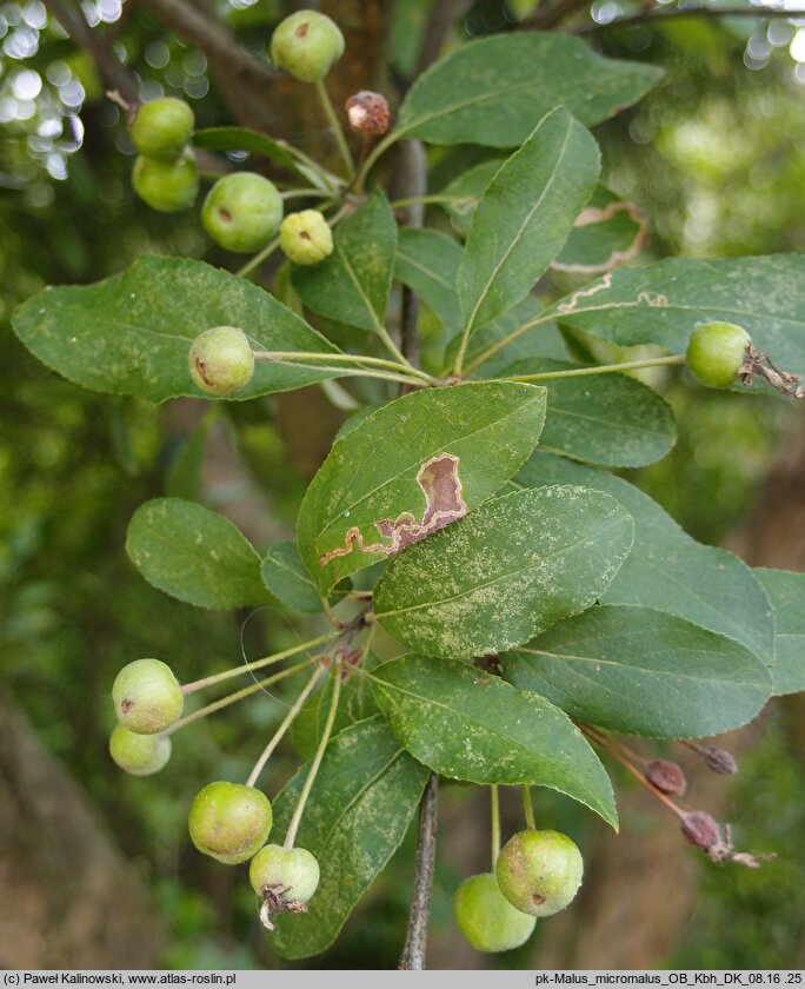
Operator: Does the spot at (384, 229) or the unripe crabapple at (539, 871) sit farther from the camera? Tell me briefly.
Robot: The farther one is the spot at (384, 229).
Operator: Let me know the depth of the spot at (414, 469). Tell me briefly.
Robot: Estimated at 22.5 centimeters.
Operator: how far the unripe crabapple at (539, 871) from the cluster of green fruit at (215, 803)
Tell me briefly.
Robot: ~5.2 centimeters
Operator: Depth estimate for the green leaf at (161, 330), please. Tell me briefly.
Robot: Maybe 25.9 centimeters.
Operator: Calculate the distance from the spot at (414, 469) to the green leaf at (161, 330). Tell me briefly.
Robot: That's roughly 6.2 centimeters.
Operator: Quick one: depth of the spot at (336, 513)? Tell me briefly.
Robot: Roughly 23.5 centimeters.
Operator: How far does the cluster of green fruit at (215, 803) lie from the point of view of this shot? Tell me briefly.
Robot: Maybe 22.6 centimeters.
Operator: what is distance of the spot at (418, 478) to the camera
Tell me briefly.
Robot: It's 22.5 centimeters away.
